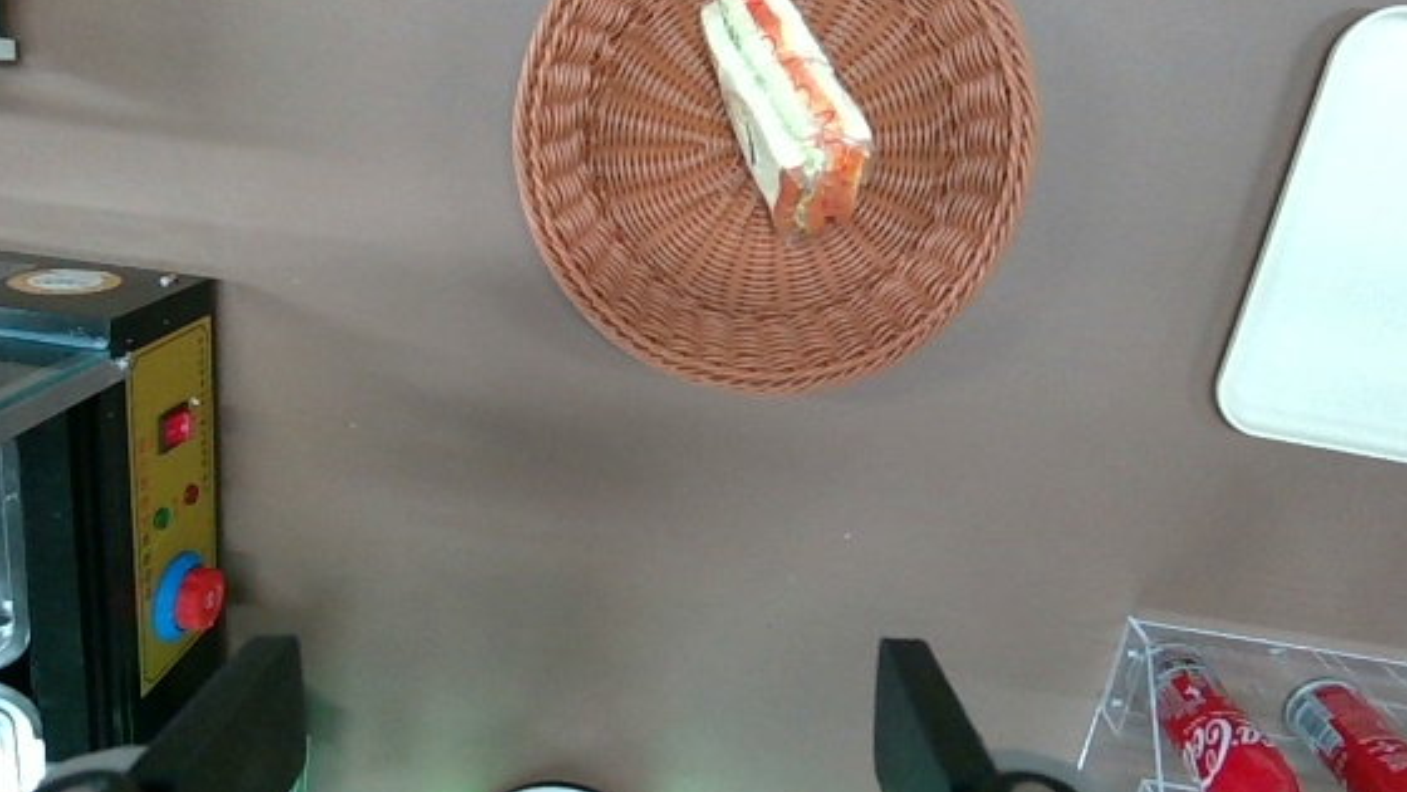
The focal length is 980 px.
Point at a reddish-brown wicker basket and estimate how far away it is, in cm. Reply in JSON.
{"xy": [614, 227], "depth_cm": 60.2}
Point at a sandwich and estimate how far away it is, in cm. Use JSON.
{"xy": [785, 101], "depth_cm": 49.0}
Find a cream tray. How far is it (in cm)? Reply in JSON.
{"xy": [1368, 252], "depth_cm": 59.1}
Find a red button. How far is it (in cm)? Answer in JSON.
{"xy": [177, 428], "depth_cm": 61.5}
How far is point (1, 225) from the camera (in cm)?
64.7
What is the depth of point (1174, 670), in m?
0.640
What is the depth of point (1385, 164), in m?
0.576
